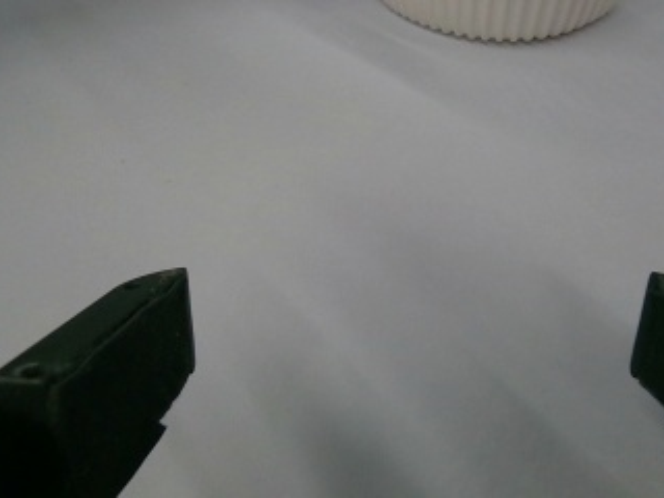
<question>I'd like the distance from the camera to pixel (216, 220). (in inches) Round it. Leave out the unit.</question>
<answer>7</answer>
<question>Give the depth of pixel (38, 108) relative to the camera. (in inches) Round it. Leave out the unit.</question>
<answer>10</answer>
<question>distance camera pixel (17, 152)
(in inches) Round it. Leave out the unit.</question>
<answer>9</answer>
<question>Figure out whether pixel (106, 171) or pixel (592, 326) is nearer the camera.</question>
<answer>pixel (592, 326)</answer>
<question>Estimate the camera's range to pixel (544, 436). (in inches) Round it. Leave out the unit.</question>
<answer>4</answer>
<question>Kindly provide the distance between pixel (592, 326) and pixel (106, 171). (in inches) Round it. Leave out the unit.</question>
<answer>8</answer>
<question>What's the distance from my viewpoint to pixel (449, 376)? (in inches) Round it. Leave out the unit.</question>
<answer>5</answer>
